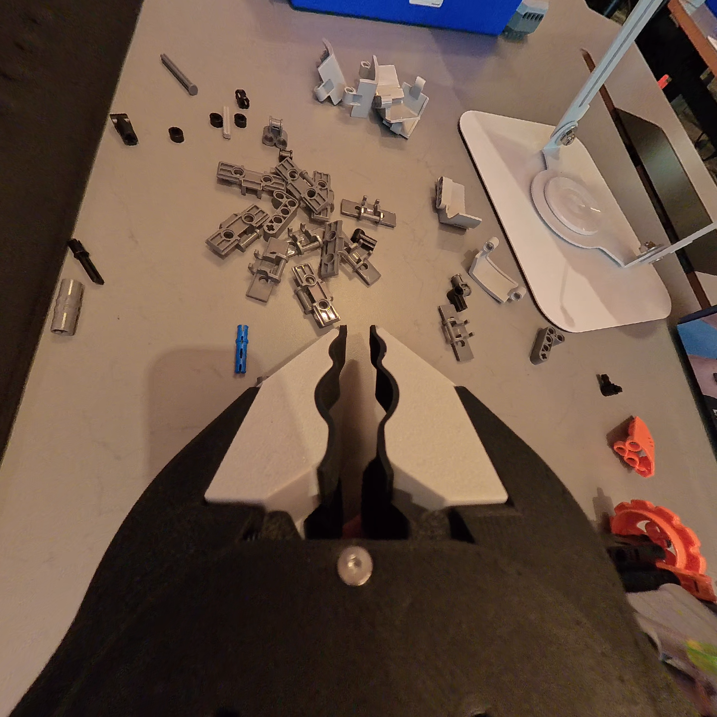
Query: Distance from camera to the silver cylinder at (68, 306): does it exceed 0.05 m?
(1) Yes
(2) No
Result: 1
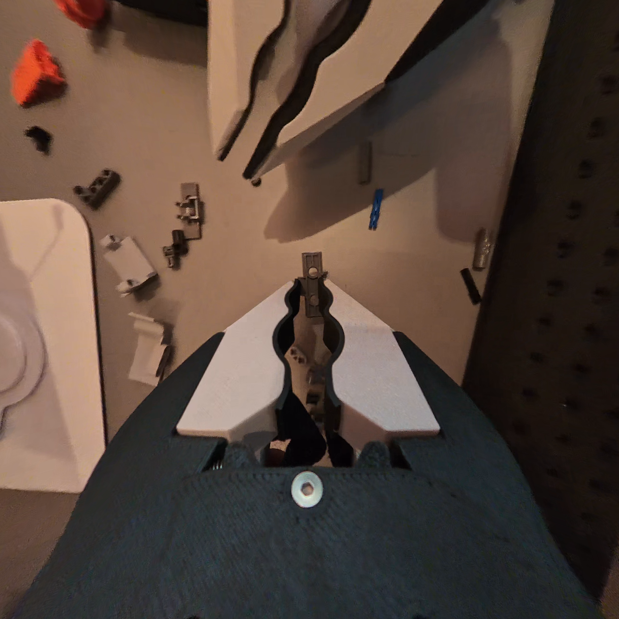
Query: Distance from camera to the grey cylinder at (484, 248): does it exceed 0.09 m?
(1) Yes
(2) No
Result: 1
